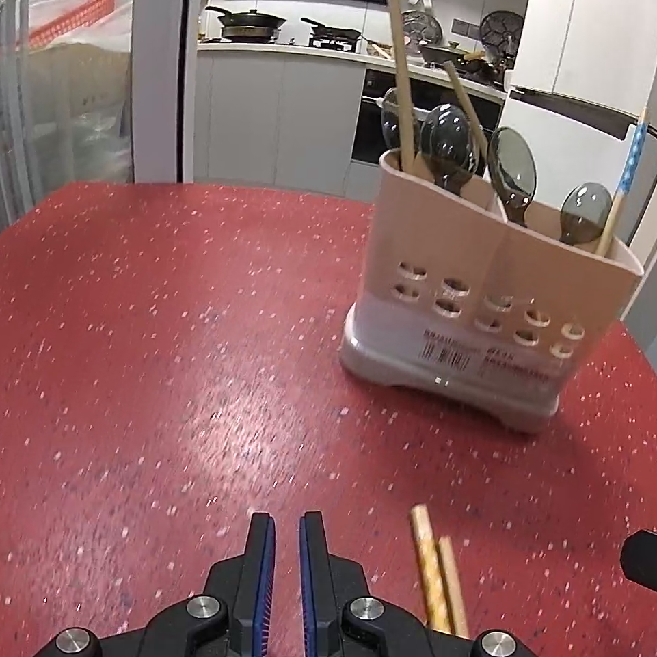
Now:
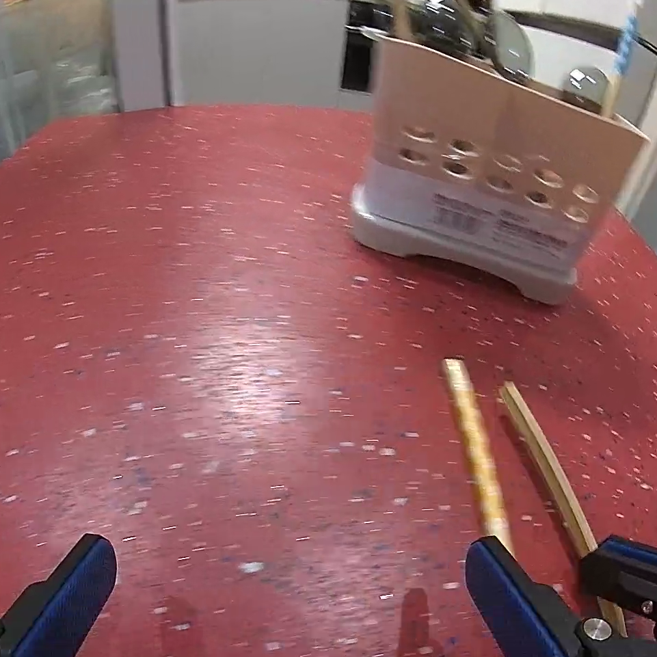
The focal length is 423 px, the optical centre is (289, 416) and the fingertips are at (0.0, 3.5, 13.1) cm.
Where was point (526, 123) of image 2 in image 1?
[518, 264]
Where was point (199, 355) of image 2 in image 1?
[181, 487]
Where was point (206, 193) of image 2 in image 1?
[204, 298]
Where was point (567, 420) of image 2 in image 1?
[528, 558]
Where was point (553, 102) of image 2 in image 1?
[547, 243]
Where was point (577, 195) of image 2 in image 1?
[564, 333]
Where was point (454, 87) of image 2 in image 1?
[450, 226]
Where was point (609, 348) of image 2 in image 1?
[583, 475]
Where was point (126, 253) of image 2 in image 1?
[121, 362]
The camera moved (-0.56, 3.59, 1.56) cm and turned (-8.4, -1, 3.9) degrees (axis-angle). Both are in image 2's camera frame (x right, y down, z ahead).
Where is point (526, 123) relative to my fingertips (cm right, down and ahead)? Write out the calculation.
In image 1: (518, 264)
Lens distortion: too large to triangulate
Estimated depth ≈ 14.2 cm
Right of the camera ≈ 11.4 cm
Down from the camera ≈ -14.1 cm
From the fingertips = (right, down, depth) - fingertips = (11.4, -14.1, 14.2) - (0.0, 3.5, 13.1) = (11.4, -17.6, 1.1) cm
Would the fingertips close on that exact spot? no
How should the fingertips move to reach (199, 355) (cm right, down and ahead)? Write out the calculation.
In image 1: (181, 487)
Lens distortion: small
Corrected for the turn = (181, 487) rotated by (8.4, 1, -3.9) degrees = (193, 431)
Disparity in y = 431 - 355 = 76 px
Pixels from centre = 431 - 416 = 15 px
Depth = (focal length × move down - pixels from centre × move ahead) / disparity = (423 × 3.59 - 15 × 1.56) / 76 = (1518.57 - 23.4) / 76 = 1495.17 / 76 = 19.7 cm
Right of the camera = (x - centre x) × depth / focal length = (199 - 289) × 19.7 / 423 = -4.2 cm
Down from the camera = (y - centre y) × depth / focal length = (355 - 416) × 19.7 / 423 = -2.8 cm
From the fingertips = (right, down, depth) - fingertips = (-4.2, -2.8, 19.7) - (0.0, 3.5, 13.1) = (-4.2, -6.3, 6.6) cm
Would the fingertips close on that exact spot? no
